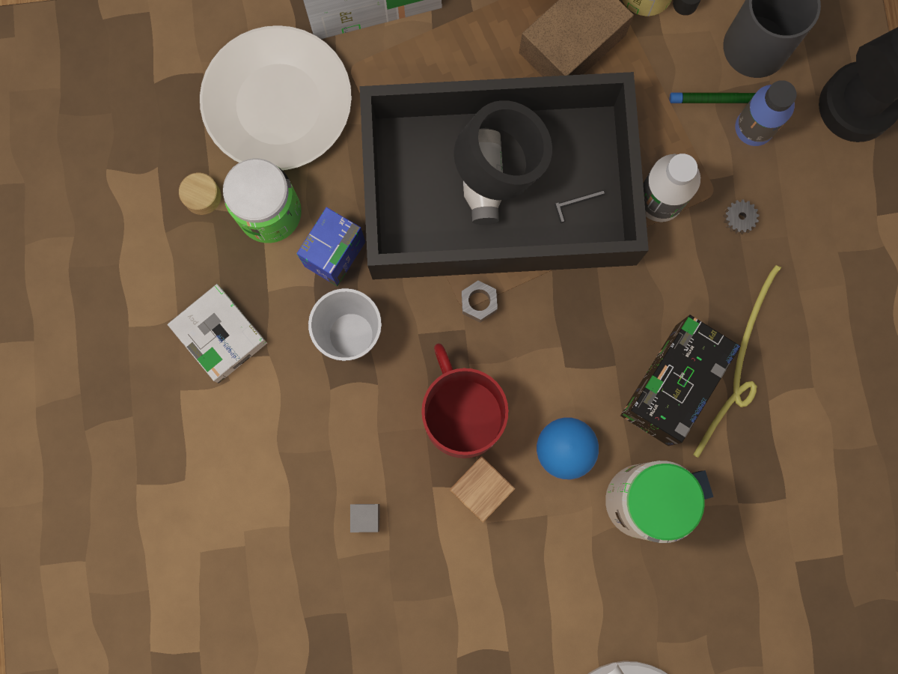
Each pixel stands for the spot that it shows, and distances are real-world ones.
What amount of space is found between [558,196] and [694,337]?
229 millimetres

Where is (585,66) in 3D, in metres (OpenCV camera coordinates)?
(0.156, -0.308, 1.235)

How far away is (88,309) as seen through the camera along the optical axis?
1224 mm

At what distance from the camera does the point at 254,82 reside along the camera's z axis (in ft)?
4.129

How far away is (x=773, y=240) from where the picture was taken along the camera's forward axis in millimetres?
1236

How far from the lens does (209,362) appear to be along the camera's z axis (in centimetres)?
118.8

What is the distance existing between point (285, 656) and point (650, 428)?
464mm

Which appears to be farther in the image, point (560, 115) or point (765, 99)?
point (560, 115)

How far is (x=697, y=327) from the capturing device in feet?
3.760

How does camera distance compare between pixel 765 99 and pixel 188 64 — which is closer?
pixel 765 99

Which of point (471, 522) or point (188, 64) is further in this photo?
point (188, 64)

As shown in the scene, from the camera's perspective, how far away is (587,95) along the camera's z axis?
1.214 metres

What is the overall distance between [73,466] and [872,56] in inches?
37.59

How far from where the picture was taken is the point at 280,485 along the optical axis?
1195 mm

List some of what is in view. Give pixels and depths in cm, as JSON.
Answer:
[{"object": "box", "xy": [217, 333], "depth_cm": 119.2}, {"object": "nut", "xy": [483, 290], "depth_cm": 120.6}]

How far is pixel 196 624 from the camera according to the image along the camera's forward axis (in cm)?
117.3

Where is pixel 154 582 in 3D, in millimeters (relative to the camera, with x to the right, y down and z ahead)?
(-321, 267, 1180)

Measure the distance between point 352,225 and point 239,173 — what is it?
0.427 feet
